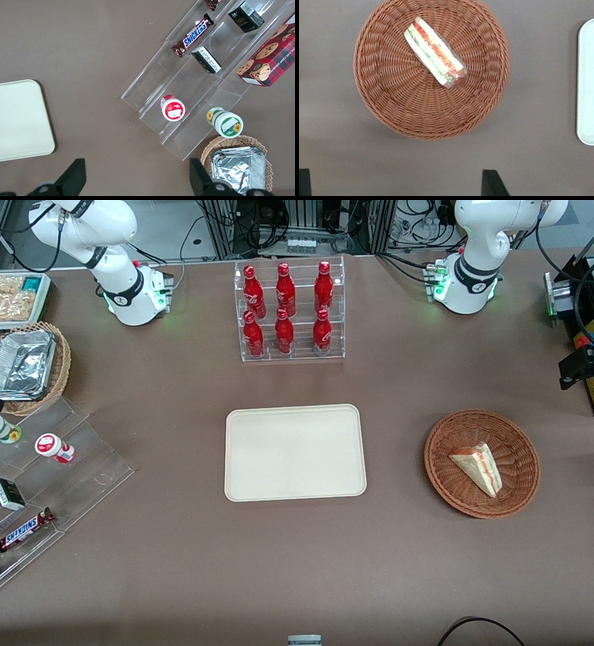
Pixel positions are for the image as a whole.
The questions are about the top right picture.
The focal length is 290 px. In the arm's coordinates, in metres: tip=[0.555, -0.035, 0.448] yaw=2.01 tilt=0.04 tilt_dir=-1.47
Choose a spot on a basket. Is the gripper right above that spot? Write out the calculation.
Basket: pixel (381, 85)
Where the gripper would land: (421, 74)
Gap right in the image ≈ -0.084 m
Gap up in the image ≈ -0.022 m
Image right, in the arm's axes = (cos(yaw), sin(yaw)) = (cos(2.01), sin(2.01)) = (-0.425, 0.905)
Image up, in the arm's axes = (-sin(yaw), cos(yaw)) = (-0.905, -0.425)
Move = gap right * image right + gap up * image up = -0.084 * (-0.425, 0.905) + (-0.022) * (-0.905, -0.425) = (0.056, -0.067) m
Target = tip + move = (0.555, -0.035) + (0.056, -0.067) = (0.611, -0.102) m
Length of the move = sqrt(0.056^2 + (-0.067)^2) = 0.087 m
Lined up (within 0.02 m)? 0.087 >= 0.02, so no
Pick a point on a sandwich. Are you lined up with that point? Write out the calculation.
Sandwich: pixel (434, 54)
Where the gripper would land: (421, 74)
Gap right in the image ≈ 0.025 m
Gap up in the image ≈ 0.046 m
Image right, in the arm's axes = (cos(yaw), sin(yaw)) = (cos(2.01), sin(2.01)) = (-0.425, 0.905)
Image up, in the arm's axes = (-sin(yaw), cos(yaw)) = (-0.905, -0.425)
Move = gap right * image right + gap up * image up = 0.025 * (-0.425, 0.905) + 0.046 * (-0.905, -0.425) = (-0.052, 0.003) m
Target = tip + move = (0.555, -0.035) + (-0.052, 0.003) = (0.503, -0.032) m
Length of the move = sqrt((-0.052)^2 + 0.003^2) = 0.052 m
Lined up (within 0.02 m)? 0.052 >= 0.02, so no
